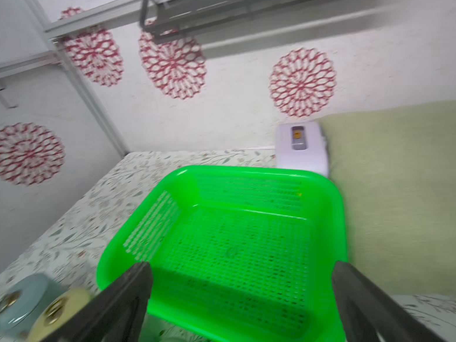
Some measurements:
**Gripper needs to go left or right to reach the green basket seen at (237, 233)?**
Hmm, left.

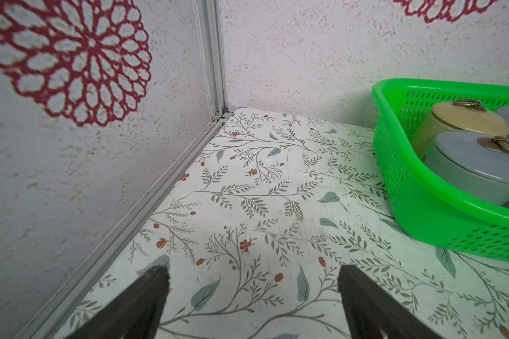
**Gripper needs to go left or right to reach the bright green basket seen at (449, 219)?**
Hmm, right.

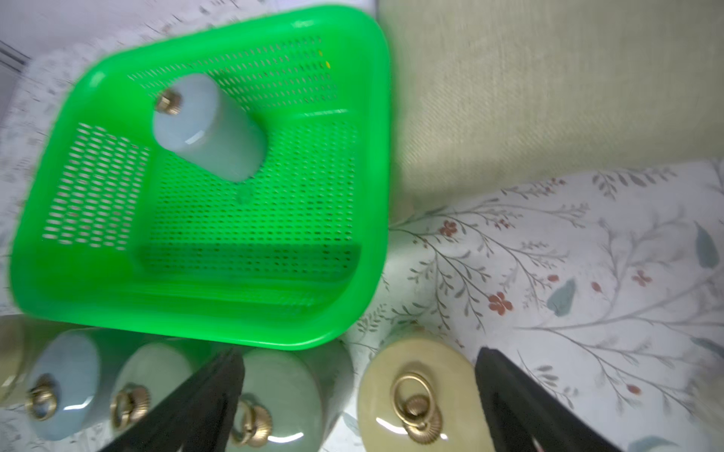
**Gripper needs to go left or right to reach the canister seen at (74, 372)?**
Hmm, left.

